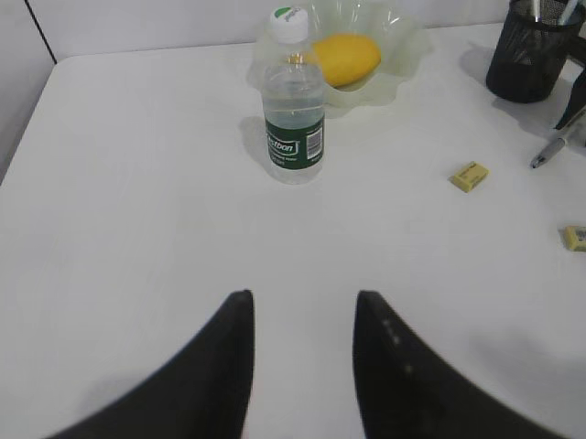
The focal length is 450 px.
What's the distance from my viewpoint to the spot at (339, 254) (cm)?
It's roughly 40.8 cm from the lens.
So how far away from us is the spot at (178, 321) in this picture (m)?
Looks like 0.369 m.
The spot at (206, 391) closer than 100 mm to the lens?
Yes.
